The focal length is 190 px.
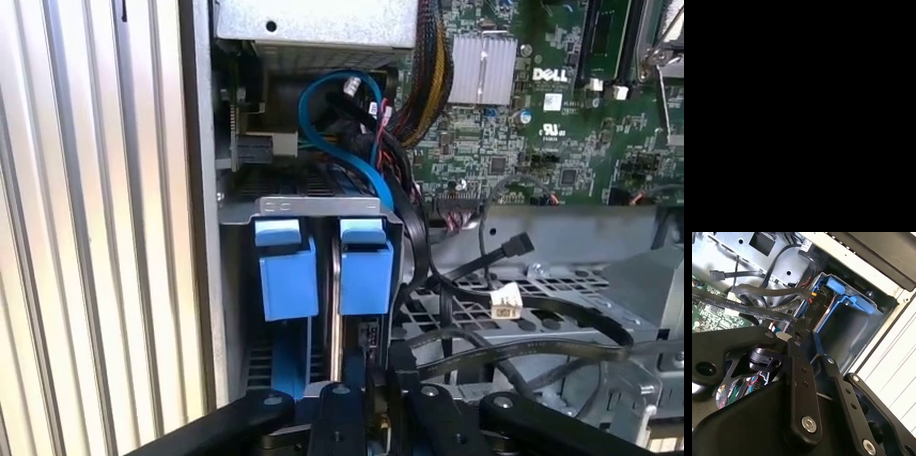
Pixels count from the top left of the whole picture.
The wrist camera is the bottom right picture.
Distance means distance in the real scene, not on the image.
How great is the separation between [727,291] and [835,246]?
21.3 cm

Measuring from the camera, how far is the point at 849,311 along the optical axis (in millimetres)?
265

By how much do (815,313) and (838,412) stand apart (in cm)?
10.2

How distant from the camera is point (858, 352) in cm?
18.0

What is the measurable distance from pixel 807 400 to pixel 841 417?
17 mm

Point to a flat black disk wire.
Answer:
(760,313)

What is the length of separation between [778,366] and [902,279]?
118mm

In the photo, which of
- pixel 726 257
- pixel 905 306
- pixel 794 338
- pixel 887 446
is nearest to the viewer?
pixel 887 446

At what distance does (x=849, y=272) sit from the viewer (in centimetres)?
15.7

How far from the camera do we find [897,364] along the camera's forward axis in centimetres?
35.2

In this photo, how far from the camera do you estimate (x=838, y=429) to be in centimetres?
7.5

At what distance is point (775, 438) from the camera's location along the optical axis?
0.06m

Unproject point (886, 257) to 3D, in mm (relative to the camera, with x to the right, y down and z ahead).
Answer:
(62, -66, 141)

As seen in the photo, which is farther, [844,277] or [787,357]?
[844,277]

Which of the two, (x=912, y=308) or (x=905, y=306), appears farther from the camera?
(x=912, y=308)

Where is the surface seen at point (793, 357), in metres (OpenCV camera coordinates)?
(-0.006, 0.008, 0.102)

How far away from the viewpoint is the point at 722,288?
11.39 inches

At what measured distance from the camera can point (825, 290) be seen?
0.16 m
